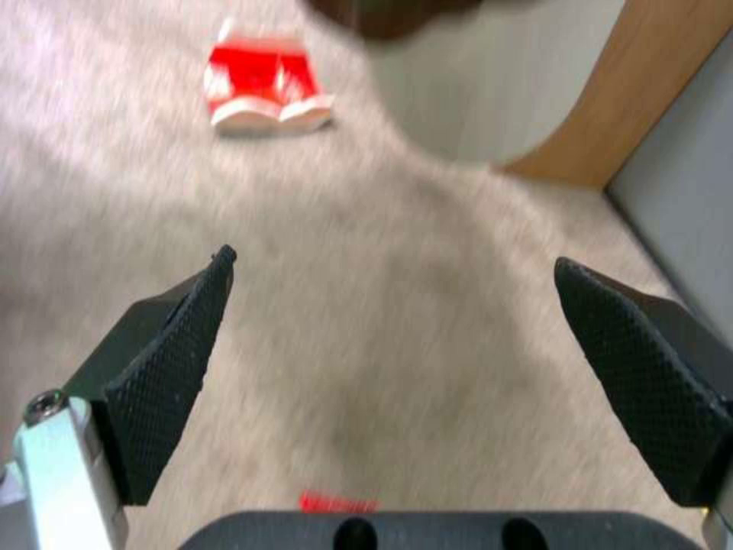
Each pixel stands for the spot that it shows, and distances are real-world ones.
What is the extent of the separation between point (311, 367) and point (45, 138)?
269 mm

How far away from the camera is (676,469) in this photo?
7.9 centimetres

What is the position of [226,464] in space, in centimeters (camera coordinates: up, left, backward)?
(-9.4, 9.3, -24.5)

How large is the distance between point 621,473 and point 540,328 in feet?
0.41

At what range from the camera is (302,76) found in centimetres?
43.5

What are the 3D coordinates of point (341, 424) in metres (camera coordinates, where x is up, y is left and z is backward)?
(-0.086, 0.020, -0.286)

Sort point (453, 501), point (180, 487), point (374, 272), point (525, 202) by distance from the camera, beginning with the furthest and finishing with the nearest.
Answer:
point (525, 202)
point (374, 272)
point (453, 501)
point (180, 487)

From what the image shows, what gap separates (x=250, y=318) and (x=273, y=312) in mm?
19

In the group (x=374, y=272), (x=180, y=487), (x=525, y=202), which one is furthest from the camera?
(x=525, y=202)

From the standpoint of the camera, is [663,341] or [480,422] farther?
[480,422]

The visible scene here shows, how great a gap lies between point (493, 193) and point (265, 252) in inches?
12.72

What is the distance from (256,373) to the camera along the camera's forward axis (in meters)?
0.28

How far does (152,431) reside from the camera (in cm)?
7.8

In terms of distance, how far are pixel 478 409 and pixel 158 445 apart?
30.0 centimetres

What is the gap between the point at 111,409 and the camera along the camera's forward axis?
0.07 m

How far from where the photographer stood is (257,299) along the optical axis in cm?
31.1

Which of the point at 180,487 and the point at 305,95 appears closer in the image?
the point at 180,487

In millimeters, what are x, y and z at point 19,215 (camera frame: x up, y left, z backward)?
(33, 256, -273)

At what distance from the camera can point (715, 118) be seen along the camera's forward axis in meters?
0.58

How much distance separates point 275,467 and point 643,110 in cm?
71.0

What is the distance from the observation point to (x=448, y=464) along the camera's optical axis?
0.985 feet

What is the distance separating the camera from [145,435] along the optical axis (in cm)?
7.6

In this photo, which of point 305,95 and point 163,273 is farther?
point 305,95
